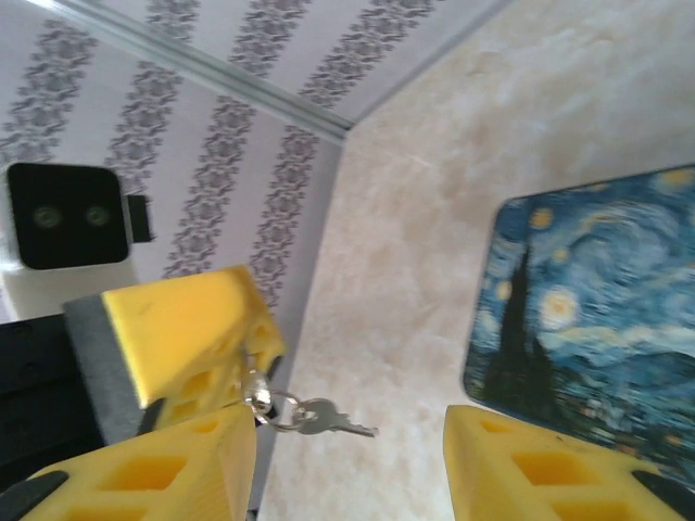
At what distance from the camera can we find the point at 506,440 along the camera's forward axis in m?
0.07

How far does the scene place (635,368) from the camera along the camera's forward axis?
17.9cm

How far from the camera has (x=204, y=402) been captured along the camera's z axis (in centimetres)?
12.8

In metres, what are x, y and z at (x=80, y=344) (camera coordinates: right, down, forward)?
(-0.083, 0.025, 0.132)

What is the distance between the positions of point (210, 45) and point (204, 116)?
11.7 cm

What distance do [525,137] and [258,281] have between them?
530 millimetres

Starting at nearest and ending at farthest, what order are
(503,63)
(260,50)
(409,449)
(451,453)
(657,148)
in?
(451,453), (657,148), (409,449), (503,63), (260,50)

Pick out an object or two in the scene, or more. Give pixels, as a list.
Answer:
- silvery ring (285,413)
- thin dark-grey metal key (337,422)

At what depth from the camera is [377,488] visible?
0.43 meters

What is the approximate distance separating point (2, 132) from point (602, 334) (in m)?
0.79

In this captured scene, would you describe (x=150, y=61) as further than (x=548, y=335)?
Yes

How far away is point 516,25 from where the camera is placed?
0.44 m

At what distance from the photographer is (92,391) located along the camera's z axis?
0.13 m

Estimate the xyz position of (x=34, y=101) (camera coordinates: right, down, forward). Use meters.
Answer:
(-0.477, -0.249, 0.643)

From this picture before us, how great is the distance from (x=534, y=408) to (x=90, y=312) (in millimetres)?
202

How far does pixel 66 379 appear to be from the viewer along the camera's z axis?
146 mm

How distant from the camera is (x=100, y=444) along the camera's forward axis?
0.14 metres

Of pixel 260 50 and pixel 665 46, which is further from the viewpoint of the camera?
pixel 260 50
